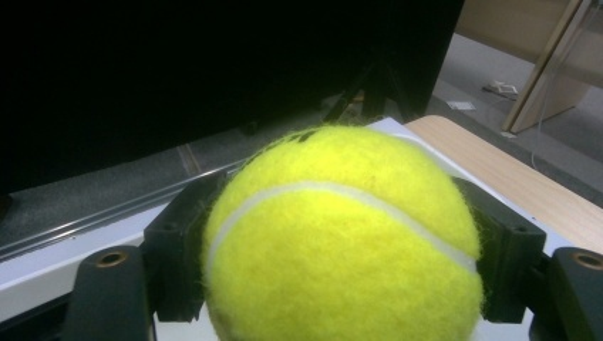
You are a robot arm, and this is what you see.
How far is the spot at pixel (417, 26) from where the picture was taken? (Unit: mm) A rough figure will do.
1155 mm
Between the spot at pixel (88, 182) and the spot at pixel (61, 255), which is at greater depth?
the spot at pixel (88, 182)
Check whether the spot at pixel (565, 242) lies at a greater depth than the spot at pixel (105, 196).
no
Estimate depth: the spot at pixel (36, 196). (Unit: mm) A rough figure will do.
1234 mm
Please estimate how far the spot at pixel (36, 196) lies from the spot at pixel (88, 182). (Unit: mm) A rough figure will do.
190 mm
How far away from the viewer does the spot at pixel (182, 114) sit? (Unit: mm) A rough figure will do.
1117 mm
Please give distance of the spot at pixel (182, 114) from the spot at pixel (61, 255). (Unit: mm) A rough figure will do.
938 mm
